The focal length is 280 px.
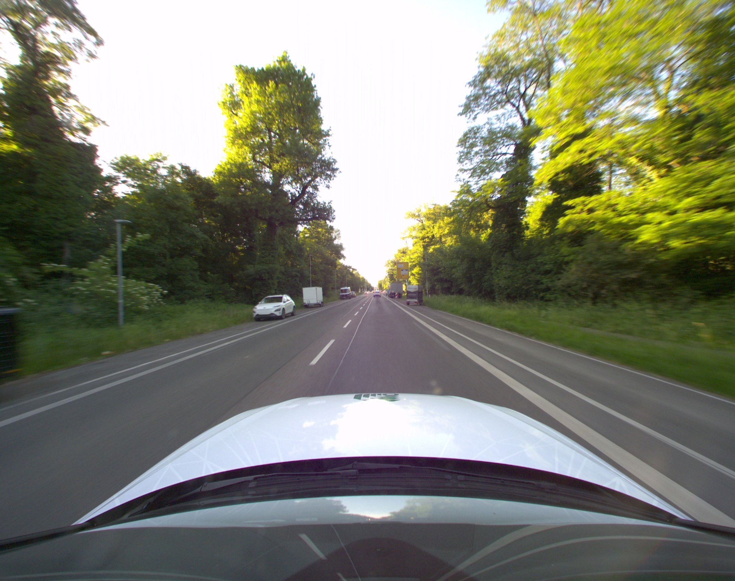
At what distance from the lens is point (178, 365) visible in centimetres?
638

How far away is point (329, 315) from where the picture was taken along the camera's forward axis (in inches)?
746

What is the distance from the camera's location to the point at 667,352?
5.43 metres

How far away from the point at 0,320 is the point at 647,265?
1890 cm

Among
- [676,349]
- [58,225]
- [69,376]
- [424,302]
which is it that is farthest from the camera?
[424,302]

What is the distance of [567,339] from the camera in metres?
7.75

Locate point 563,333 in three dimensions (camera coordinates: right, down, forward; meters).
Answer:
(5.87, 1.35, 8.44)

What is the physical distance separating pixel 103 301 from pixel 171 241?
1006cm

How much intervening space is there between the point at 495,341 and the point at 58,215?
87.6ft

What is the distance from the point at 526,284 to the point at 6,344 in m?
21.6

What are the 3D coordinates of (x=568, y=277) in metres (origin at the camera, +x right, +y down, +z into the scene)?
(11.05, -0.61, 15.50)

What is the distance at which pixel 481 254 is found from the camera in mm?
25109

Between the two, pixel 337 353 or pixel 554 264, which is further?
pixel 554 264

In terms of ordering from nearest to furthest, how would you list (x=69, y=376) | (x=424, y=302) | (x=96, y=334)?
(x=69, y=376), (x=96, y=334), (x=424, y=302)

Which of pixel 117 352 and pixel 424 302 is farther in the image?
pixel 424 302

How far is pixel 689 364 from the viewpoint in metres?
4.96

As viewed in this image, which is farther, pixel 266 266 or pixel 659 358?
pixel 266 266

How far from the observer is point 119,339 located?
9029 millimetres

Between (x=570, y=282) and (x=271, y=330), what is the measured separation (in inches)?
604

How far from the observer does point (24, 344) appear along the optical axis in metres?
4.64

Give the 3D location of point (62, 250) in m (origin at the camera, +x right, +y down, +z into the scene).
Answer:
(-20.76, -2.55, 18.40)

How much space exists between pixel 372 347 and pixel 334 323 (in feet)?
20.2

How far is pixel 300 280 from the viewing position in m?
48.2
